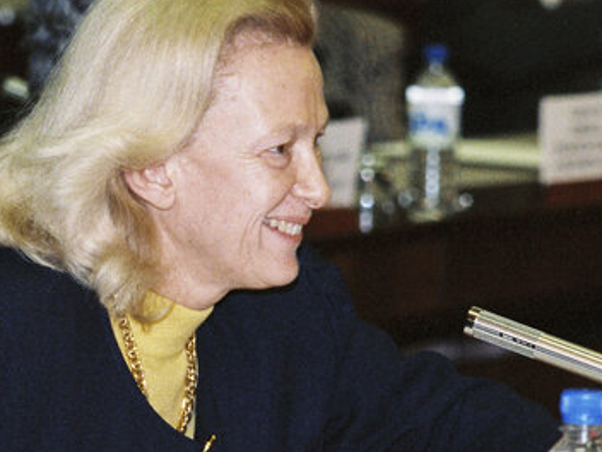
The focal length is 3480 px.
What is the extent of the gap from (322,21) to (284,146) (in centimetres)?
437

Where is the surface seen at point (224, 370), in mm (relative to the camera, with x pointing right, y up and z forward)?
(-74, -141, 3392)

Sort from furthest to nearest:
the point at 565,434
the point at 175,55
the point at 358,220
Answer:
the point at 358,220
the point at 175,55
the point at 565,434

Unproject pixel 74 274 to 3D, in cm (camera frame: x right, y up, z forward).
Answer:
(-21, -4, 320)

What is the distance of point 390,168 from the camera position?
6.84m

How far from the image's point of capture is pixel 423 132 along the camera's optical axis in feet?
21.7

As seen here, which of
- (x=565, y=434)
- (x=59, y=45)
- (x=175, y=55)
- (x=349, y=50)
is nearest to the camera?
(x=565, y=434)

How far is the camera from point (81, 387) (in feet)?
10.3

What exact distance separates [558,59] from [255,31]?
5.05 m

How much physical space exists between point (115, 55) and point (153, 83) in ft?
0.14

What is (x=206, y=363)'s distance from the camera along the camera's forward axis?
3385mm

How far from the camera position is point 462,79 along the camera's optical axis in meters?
8.52

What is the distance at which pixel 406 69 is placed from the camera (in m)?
10.3

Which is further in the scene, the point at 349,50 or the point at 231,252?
the point at 349,50

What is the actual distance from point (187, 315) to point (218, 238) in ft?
0.36

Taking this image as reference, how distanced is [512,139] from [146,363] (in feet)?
14.9

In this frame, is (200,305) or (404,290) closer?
(200,305)

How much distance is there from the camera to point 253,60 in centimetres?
314

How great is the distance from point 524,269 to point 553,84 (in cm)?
195

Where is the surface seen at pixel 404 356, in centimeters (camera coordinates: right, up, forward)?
(11, -14, 370)

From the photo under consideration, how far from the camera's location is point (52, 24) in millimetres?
4257

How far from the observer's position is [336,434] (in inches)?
141

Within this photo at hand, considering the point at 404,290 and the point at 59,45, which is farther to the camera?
the point at 404,290
